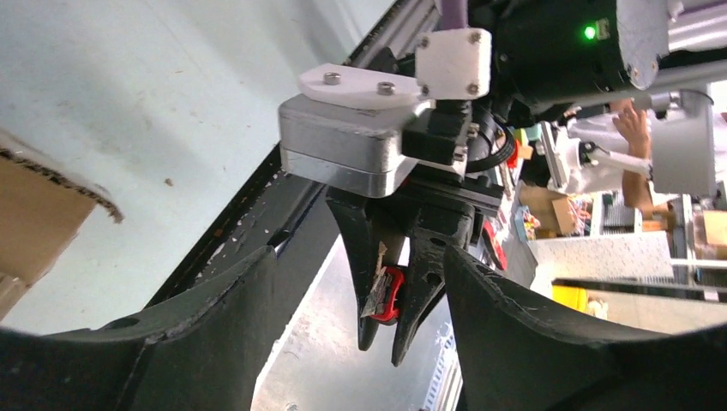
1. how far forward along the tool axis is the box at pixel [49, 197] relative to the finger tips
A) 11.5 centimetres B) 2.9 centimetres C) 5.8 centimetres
B
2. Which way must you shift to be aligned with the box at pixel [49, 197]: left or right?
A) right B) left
B
